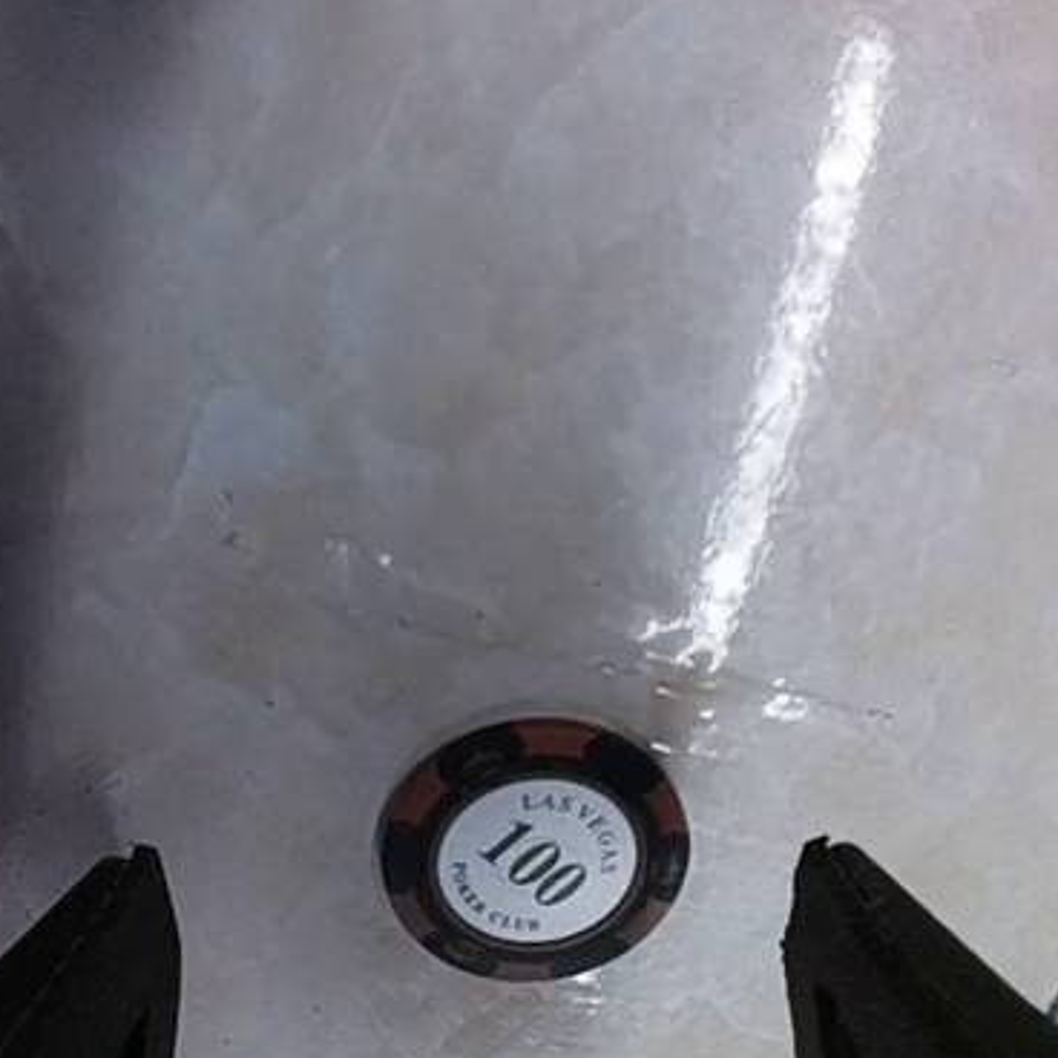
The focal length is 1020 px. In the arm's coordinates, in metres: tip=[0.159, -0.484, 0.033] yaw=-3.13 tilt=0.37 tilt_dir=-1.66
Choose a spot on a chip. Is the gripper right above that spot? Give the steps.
Chip: at (536, 849)
Spot straight below the gripper: (468, 789)
Error right in the picture ≈ 0.008 m
Error up in the picture ≈ -0.009 m
Picture right, in the arm's axes = (cos(yaw), sin(yaw)) = (cos(-3.13), sin(-3.13)) = (-1.000, -0.012)
Picture up, in the arm's axes = (-sin(yaw), cos(yaw)) = (0.012, -1.000)
Move = error right * picture right + error up * picture up = 0.008 * (-1.000, -0.012) + (-0.009) * (0.012, -1.000) = (-0.008, 0.009) m
New position = tip + move = (0.159, -0.484) + (-0.008, 0.009) = (0.151, -0.475) m
Length of the move = sqrt((-0.008)^2 + 0.009^2) = 0.012 m
Lined up (within 0.02 m)? 0.012 < 0.02, so yes
